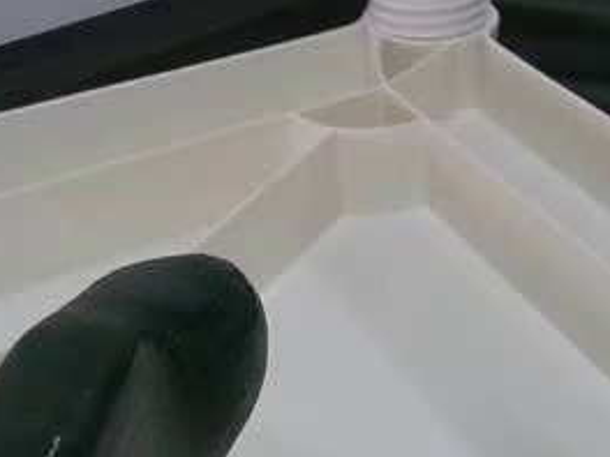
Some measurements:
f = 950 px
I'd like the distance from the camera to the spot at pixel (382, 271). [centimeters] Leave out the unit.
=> 28.6
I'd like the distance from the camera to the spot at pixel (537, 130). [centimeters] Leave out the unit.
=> 32.9
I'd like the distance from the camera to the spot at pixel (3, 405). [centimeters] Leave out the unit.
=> 6.9
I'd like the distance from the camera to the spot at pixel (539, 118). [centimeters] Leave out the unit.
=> 32.7
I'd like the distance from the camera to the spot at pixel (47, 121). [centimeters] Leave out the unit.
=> 32.4
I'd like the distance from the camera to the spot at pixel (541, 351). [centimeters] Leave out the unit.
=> 25.2
